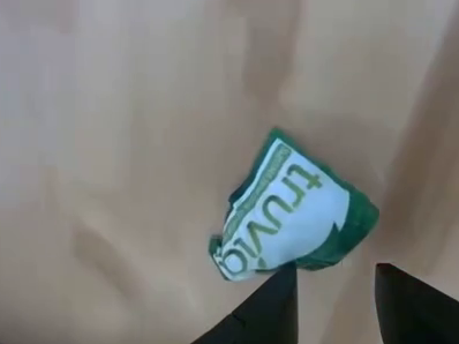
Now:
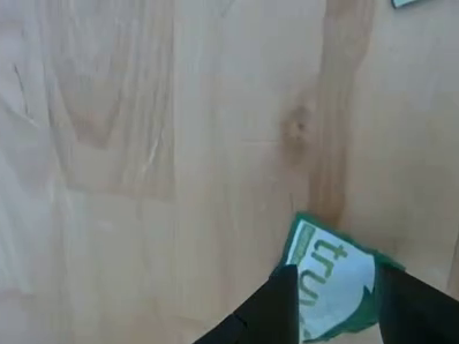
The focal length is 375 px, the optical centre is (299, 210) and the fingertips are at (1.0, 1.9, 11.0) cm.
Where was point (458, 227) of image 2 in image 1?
[409, 112]
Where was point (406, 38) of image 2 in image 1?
out of view
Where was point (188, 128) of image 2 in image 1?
out of view
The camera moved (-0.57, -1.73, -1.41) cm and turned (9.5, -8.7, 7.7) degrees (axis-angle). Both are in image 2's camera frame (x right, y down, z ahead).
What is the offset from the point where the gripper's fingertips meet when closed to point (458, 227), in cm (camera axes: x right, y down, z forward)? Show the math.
Match in image 1: (409, 112)
Lens distortion: small
Corrected for the turn = (409, 112) rotated by (-9.5, 8.7, -7.7) degrees = (459, 155)
Parallax in y = 155 - 227 = -72 px
Pixels from centre = 155 - 210 = -55 px
Depth = (focal length × move down - pixels from centre × move ahead) / parallax = (375 × (-1.73) - (-55) × (-1.41)) / (-72) = (-648.75 - 77.55) / (-72) = -726.3 / (-72) = 10.1 cm
Right of the camera = (x - centre x) × depth / focal length = (458 - 299) × 10.1 / 375 = 4.3 cm
Down from the camera = (y - centre y) × depth / focal length = (227 - 210) × 10.1 / 375 = 0.5 cm
From the fingertips = (right, down, depth) - fingertips = (4.3, 0.5, 10.1) - (1.0, 1.9, 11.0) = (3.3, -1.4, -0.9) cm
Between the fingers? maybe
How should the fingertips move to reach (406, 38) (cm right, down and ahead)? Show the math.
Match in image 1: out of view, so can't triangulate
Depth ≈ 9.8 cm
Right of the camera = (x - centre x) × depth / focal length = (406 - 299) × 9.8 / 375 = 2.8 cm
Down from the camera = (y - centre y) × depth / focal length = (38 - 210) × 9.8 / 375 = -4.5 cm
From the fingertips = (right, down, depth) - fingertips = (2.8, -4.5, 9.8) - (1.0, 1.9, 11.0) = (1.8, -6.4, -1.2) cm
Between the fingers? no
